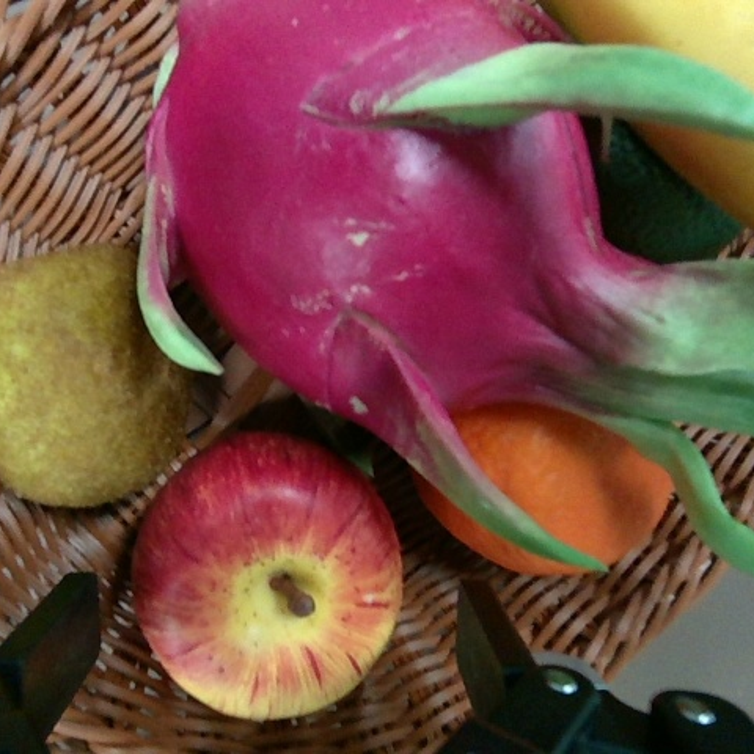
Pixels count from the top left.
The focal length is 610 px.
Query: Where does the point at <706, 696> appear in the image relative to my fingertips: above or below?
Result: below
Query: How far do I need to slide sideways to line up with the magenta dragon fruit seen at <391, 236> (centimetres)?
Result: 2.4 centimetres right
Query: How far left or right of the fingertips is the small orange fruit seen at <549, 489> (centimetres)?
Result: 6.7 centimetres right
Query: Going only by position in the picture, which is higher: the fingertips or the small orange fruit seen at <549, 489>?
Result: the small orange fruit seen at <549, 489>
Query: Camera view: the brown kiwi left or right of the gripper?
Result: left
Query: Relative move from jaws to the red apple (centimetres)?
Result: 0.1 centimetres left, 1.8 centimetres up, 1.6 centimetres back
